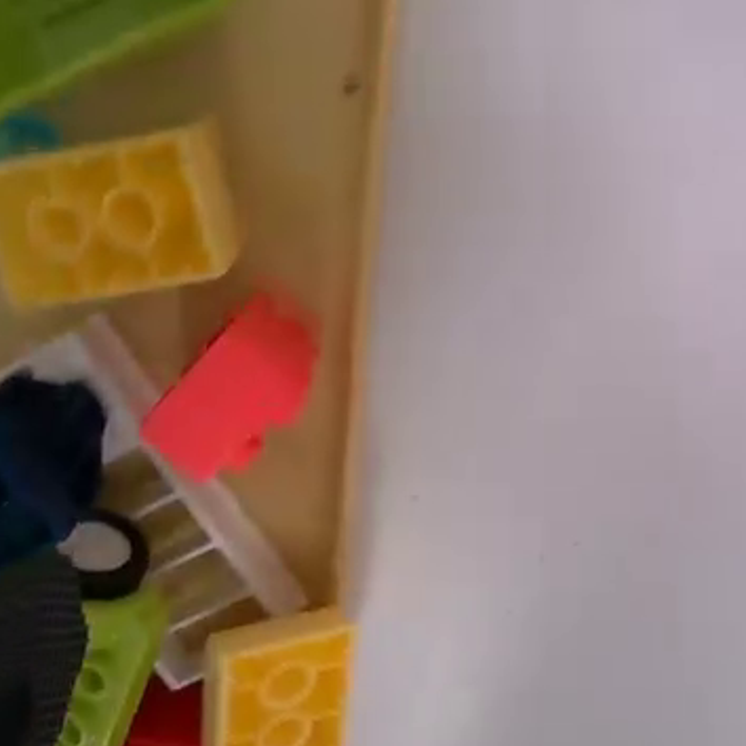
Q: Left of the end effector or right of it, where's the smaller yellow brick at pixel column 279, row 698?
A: Left, that's it.
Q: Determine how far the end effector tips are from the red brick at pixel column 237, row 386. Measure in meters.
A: I estimate 0.094 m.
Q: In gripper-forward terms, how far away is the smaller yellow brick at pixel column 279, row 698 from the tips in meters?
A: 0.064 m along the approach axis.
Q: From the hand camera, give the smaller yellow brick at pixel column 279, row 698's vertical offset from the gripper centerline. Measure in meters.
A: Go 0.102 m down.
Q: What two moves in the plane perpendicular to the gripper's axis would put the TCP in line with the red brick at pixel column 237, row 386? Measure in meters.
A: Move the gripper 0.048 m left and 0.022 m down.
